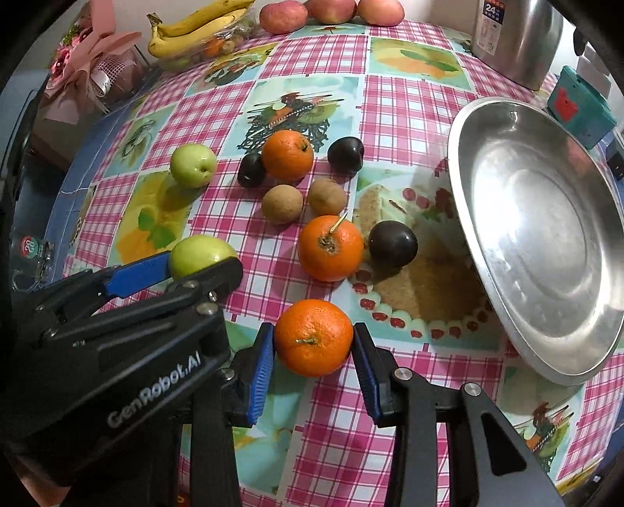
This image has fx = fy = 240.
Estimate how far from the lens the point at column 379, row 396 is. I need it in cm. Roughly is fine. 7 cm
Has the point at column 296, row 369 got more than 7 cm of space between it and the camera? yes
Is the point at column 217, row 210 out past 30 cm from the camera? no
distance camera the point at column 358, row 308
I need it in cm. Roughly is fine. 14 cm
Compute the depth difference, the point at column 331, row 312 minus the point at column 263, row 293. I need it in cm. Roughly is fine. -4 cm
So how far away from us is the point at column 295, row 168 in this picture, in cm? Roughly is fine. 15 cm
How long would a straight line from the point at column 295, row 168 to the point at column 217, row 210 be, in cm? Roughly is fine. 7 cm
